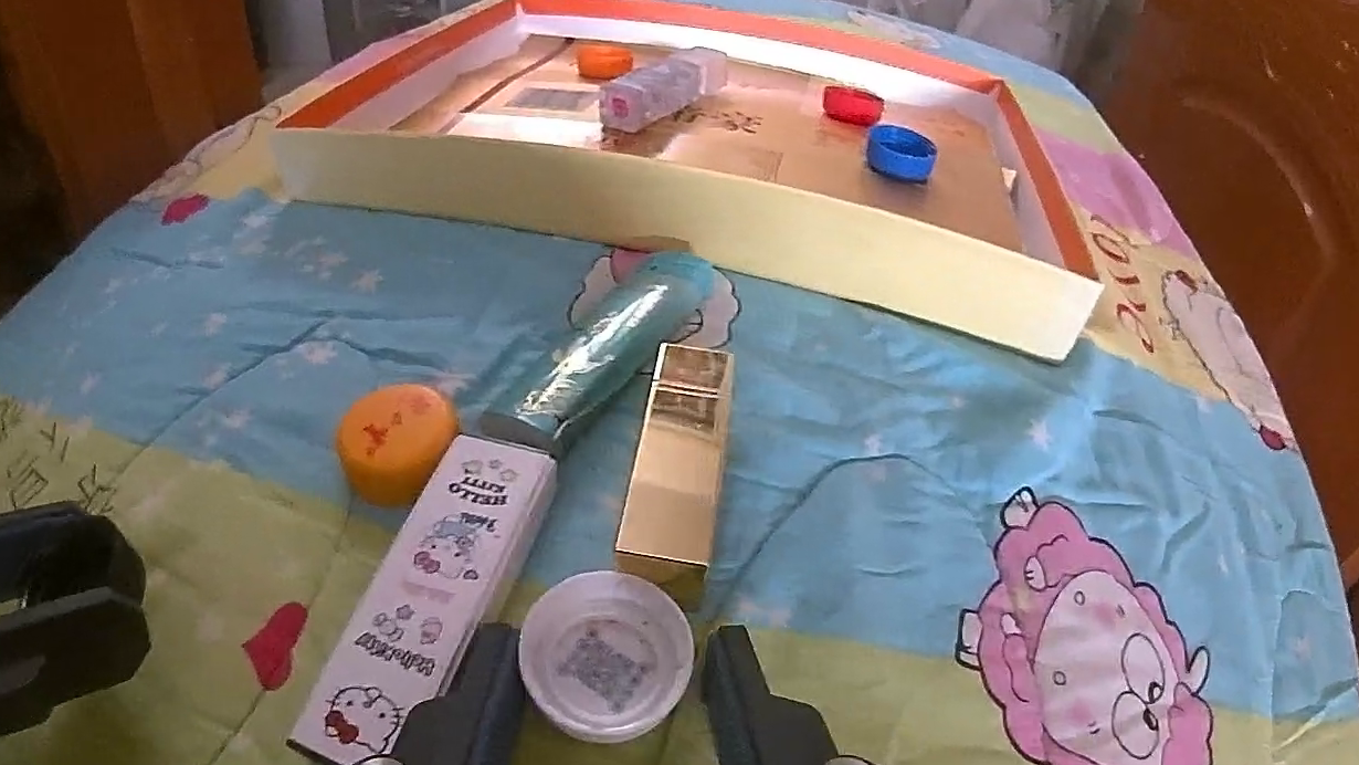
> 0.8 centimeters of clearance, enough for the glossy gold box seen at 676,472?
Nope
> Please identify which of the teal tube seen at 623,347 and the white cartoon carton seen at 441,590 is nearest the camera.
white cartoon carton
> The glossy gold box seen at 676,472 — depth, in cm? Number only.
13.6
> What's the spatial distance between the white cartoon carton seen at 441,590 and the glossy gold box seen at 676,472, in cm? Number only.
5.2
